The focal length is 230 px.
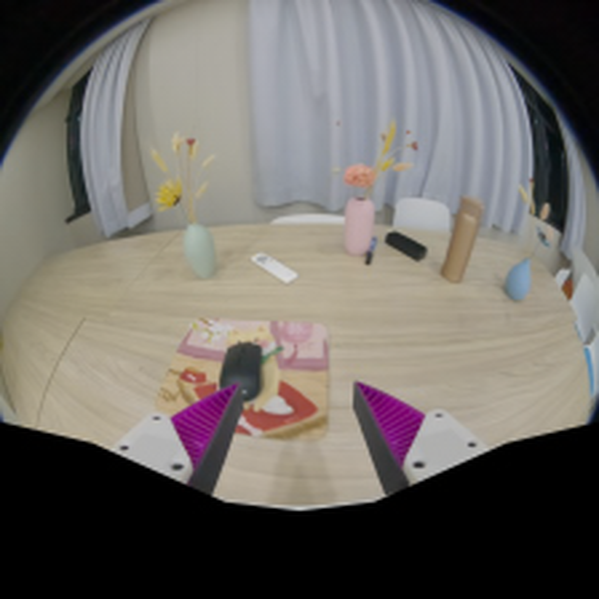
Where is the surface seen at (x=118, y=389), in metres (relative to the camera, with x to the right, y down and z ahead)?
(-0.317, 0.158, 0.290)

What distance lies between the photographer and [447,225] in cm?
103.8

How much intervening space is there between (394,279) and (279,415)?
1.268 feet

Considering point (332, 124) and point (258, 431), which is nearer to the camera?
point (258, 431)

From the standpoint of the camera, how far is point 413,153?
33.01 inches

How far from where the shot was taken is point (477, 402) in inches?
10.26

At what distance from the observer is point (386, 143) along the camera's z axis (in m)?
0.39

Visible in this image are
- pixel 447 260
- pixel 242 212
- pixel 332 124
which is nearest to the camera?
pixel 447 260

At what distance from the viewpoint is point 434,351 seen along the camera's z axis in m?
0.35

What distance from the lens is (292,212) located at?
45.11 inches

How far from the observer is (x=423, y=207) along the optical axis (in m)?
1.00

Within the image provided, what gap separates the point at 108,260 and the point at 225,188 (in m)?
0.68

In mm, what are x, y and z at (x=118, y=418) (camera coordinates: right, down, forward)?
(-293, 194, 247)

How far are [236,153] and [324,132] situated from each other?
0.43 m

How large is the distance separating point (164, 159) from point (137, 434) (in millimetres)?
1335

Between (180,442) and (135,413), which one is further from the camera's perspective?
(135,413)

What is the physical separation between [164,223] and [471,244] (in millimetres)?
1448

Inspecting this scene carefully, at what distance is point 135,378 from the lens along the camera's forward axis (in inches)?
12.28

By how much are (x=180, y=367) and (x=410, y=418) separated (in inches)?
13.75

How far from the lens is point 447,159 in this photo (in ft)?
2.68

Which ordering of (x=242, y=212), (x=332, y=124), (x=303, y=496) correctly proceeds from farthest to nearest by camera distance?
(x=242, y=212)
(x=332, y=124)
(x=303, y=496)

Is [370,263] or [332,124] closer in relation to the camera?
[370,263]

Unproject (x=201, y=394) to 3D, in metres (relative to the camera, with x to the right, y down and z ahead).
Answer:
(-0.144, 0.140, 0.301)
